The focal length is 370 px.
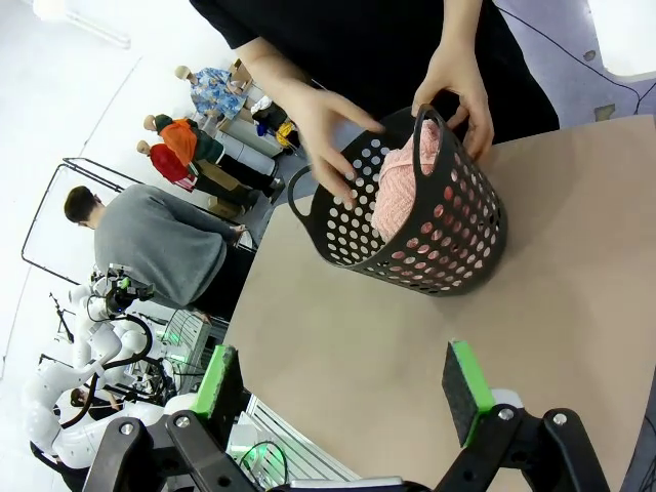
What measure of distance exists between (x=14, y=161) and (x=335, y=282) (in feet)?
11.67

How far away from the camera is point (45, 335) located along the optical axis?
2811mm

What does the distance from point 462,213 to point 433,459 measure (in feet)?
1.09

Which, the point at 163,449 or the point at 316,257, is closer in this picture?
the point at 163,449

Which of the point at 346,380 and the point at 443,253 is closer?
the point at 443,253

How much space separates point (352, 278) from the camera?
0.78 metres

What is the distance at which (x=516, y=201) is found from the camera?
1.686 feet

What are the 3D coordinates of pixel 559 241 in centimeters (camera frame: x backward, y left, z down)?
(-42.8, -30.5, -1.5)

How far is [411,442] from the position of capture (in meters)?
0.48

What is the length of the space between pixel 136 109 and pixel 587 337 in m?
3.93

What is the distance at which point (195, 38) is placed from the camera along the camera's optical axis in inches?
135.01

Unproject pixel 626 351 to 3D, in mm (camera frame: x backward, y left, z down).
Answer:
(-300, -323, 107)

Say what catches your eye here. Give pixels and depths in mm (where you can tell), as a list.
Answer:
- towel (401, 185)
- basket (432, 237): 394 mm

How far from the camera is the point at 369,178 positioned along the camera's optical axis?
21.86 inches

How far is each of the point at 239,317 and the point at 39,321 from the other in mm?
3006

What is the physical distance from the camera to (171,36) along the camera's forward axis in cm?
326.5

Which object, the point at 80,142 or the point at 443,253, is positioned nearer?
the point at 443,253

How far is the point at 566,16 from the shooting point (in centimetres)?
155.8
